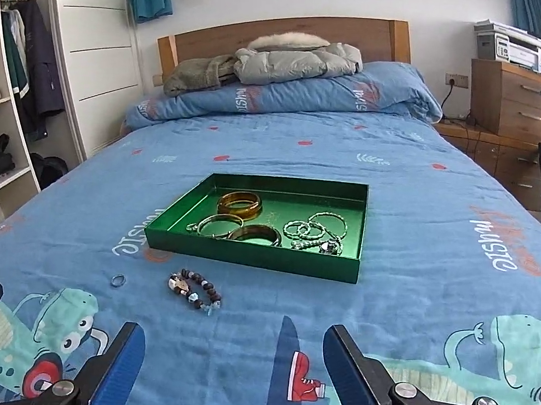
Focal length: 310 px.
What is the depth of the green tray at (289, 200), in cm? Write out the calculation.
Actual span ≈ 30.6 cm
Edges: (167, 208), (363, 234)
Span in pixels = √((363 − 167)² + (234 − 208)²) = 198 px
Depth = focal length × actual span / span in pixels = 310 × 30.6 / 198 = 47.9 cm
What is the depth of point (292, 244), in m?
0.40
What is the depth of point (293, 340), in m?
0.28
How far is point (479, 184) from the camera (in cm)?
53.0
